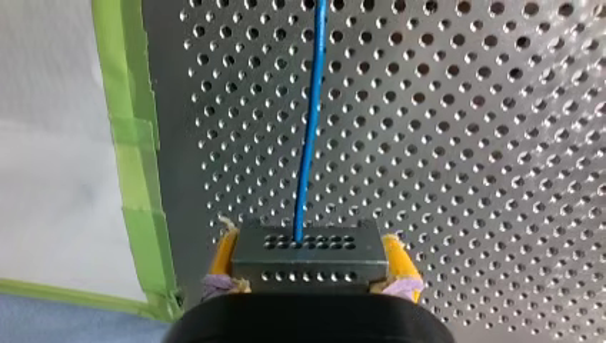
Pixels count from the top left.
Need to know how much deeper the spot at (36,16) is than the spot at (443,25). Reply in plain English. Roughly 5.5 centimetres farther from the camera.
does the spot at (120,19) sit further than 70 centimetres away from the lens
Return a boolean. false
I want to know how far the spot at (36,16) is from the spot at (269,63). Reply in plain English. It's about 19.0 centimetres.
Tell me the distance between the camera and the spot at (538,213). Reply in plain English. 33.5 centimetres.
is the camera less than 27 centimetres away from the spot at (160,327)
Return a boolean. false
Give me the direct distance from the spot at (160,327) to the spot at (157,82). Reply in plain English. 32.0 centimetres or so.
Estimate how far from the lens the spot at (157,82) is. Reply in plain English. About 33.9 centimetres.
